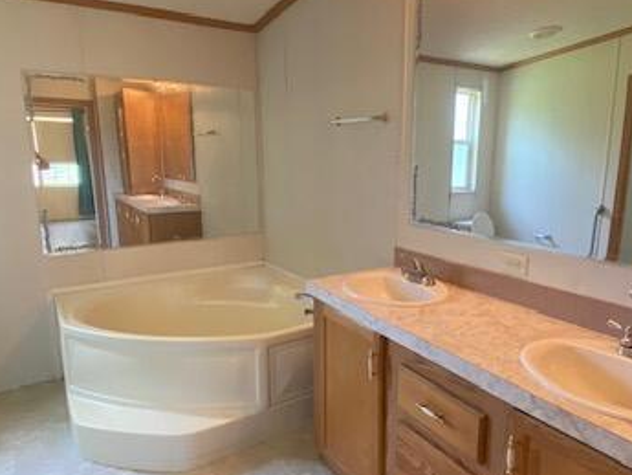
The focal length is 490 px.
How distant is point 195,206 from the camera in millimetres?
3615

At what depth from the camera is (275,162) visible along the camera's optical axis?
137 inches

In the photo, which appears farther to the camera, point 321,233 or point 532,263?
point 321,233

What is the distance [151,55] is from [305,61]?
1044 mm

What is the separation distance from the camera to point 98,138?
10.6 ft

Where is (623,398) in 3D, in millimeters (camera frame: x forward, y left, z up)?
(1276, -871, -454)

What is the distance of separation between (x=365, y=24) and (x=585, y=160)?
1384mm

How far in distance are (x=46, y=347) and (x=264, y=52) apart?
2.39 metres

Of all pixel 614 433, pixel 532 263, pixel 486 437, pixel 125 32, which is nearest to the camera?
pixel 614 433

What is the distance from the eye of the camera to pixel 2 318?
3.13 metres

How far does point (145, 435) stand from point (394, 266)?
1.39 meters

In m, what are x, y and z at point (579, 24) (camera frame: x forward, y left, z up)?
(1.50, -0.87, 0.69)

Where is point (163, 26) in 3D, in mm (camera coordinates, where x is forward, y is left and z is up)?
(3305, 955, 1366)

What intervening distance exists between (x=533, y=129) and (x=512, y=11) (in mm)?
450

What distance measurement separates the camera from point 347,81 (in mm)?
2614

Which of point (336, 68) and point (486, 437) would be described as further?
point (336, 68)

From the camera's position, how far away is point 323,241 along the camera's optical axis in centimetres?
300

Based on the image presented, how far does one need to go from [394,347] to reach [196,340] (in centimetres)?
115

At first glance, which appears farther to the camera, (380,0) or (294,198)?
(294,198)

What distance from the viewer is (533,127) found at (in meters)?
1.67

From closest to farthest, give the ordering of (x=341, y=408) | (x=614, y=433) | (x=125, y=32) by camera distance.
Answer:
(x=614, y=433), (x=341, y=408), (x=125, y=32)

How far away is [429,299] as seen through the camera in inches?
75.2

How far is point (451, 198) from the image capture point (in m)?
2.02
